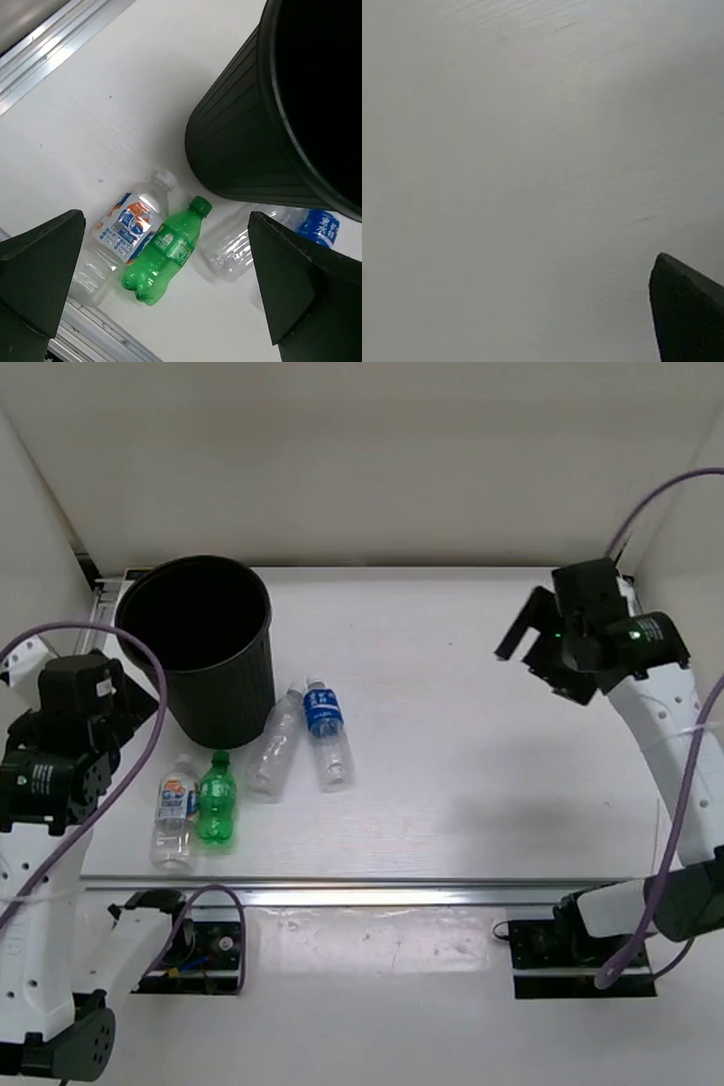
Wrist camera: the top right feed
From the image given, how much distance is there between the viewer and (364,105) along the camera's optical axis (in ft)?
1.402

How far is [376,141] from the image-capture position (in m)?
0.432

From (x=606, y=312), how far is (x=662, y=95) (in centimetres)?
15.3

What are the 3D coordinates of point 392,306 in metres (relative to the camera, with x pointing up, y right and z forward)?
(-0.100, -0.119, 0.463)

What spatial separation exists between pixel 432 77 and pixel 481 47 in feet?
0.135

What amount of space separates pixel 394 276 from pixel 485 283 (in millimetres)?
76

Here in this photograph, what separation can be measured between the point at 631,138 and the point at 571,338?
151 millimetres

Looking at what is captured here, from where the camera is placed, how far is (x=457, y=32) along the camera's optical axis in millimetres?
396

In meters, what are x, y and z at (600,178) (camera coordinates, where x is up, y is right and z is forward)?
(0.001, 0.037, 0.394)

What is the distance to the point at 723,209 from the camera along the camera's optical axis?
0.379 metres

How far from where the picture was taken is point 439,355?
0.462 m

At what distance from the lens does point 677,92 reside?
369 millimetres

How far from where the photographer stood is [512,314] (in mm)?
436

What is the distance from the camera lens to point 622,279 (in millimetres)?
407

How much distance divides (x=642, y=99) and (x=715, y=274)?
0.399 ft

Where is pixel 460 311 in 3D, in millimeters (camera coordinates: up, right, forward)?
(-99, -63, 447)

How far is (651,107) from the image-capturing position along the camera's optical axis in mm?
375
